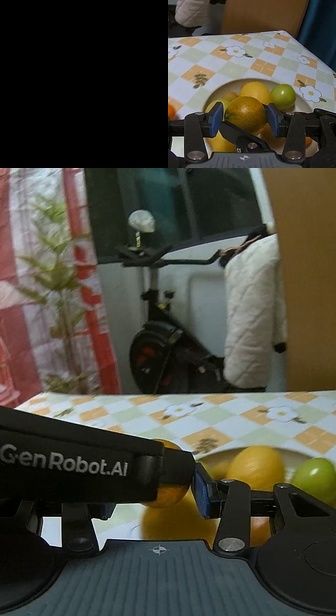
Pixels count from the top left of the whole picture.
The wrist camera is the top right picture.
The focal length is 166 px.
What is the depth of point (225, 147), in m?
0.175
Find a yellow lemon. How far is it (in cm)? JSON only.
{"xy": [255, 91], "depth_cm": 25.0}
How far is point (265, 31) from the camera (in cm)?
66.6
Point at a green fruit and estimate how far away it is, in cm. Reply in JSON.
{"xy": [282, 96], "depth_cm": 27.3}
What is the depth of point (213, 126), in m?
0.107
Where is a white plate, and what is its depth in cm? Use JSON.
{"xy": [303, 105], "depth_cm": 29.0}
